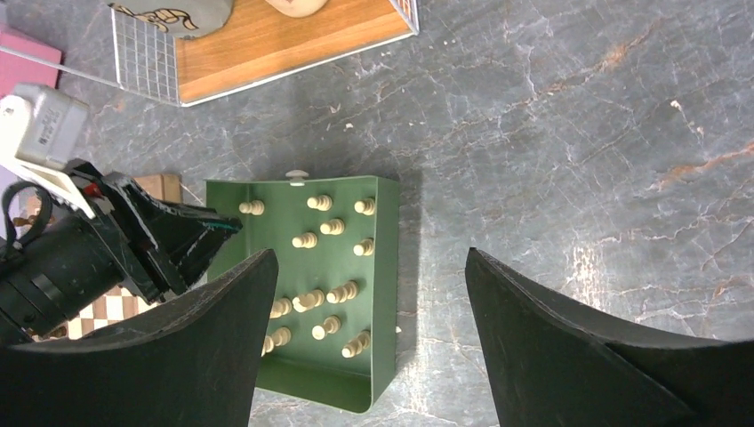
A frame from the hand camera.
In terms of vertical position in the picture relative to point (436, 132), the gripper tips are further down.
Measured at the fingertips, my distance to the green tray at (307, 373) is 28.1 centimetres.
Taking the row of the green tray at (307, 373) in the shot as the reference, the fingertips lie above it.
